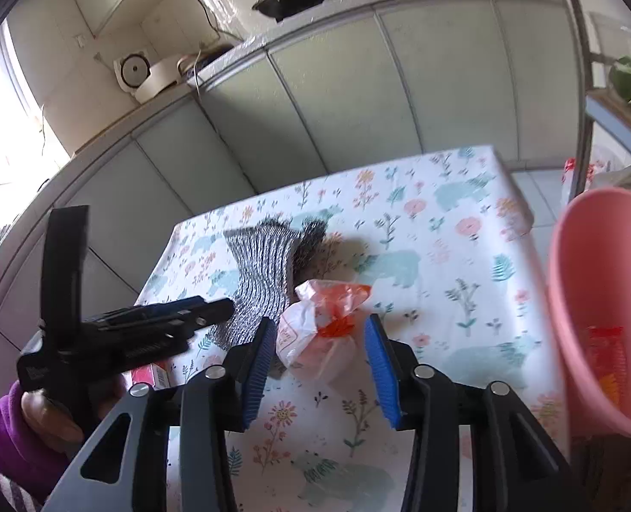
- camera-to-counter @ (447, 272) distance (millimetres): 183
- camera range to pixel (469, 289) (millimetres): 165
- distance from camera to the crumpled bag @ (323, 328) (millimetres): 163
- camera proximity pixel (233, 412) vs pixel (235, 185): pixel (233, 412)
